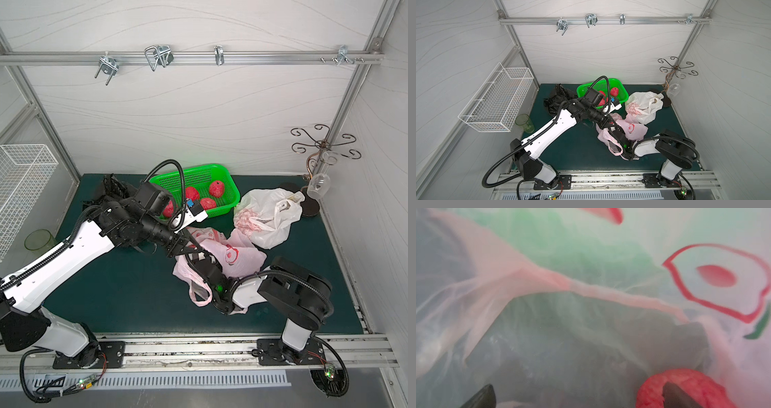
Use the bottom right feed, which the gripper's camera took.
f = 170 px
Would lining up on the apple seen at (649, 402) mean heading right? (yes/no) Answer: yes
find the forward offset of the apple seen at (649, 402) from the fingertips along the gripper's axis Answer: about 2.3 cm
